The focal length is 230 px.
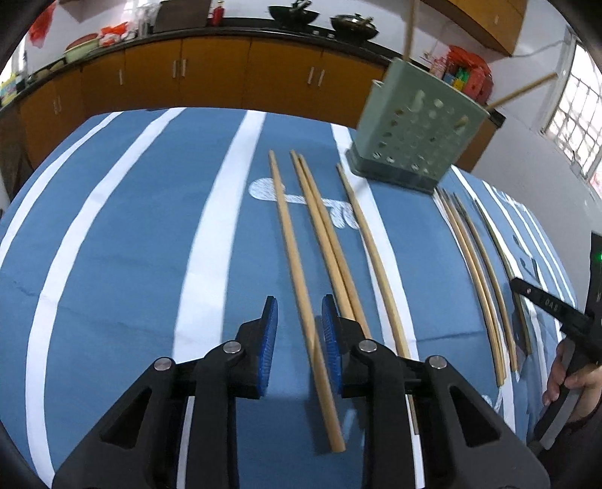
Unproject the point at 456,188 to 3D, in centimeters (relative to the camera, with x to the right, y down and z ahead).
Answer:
(27.0, -9.6, 32.8)

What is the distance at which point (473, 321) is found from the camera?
16.6cm

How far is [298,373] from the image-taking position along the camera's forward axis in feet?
0.39

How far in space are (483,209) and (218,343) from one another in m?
0.45

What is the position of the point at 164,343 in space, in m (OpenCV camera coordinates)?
(-0.079, 0.058, 0.109)

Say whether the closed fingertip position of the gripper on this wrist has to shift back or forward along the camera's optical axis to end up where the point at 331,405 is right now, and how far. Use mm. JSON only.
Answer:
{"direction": "back", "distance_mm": 23}

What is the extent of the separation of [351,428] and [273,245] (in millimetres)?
137

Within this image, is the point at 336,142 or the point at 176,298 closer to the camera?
the point at 176,298

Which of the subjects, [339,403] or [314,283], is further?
[314,283]

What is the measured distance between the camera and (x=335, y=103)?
1192 mm

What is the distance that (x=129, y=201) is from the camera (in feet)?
0.54

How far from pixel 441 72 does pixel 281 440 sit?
232.0cm

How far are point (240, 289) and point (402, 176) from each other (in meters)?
0.23

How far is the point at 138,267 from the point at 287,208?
128 mm

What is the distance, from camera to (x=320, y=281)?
0.528ft

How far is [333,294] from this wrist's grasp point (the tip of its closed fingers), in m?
0.04

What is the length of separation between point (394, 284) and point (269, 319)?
0.12 meters

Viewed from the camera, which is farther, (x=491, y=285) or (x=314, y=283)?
(x=491, y=285)

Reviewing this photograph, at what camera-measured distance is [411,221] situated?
23.2 centimetres

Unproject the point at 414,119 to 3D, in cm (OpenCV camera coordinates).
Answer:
(12.0, -13.1, 19.7)

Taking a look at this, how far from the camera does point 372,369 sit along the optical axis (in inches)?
2.63

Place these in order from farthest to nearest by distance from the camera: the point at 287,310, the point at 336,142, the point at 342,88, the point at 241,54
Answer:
the point at 342,88, the point at 241,54, the point at 336,142, the point at 287,310

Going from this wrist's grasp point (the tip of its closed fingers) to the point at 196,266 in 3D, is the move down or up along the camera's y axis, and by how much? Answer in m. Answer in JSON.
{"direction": "up", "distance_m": 0.019}

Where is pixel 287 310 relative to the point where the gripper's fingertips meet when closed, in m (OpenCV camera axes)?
(-0.008, 0.007, 0.012)

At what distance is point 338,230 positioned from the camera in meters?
0.20

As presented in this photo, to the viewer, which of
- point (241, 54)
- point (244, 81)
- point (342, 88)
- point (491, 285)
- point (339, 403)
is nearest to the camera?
point (339, 403)

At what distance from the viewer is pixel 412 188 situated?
274 millimetres
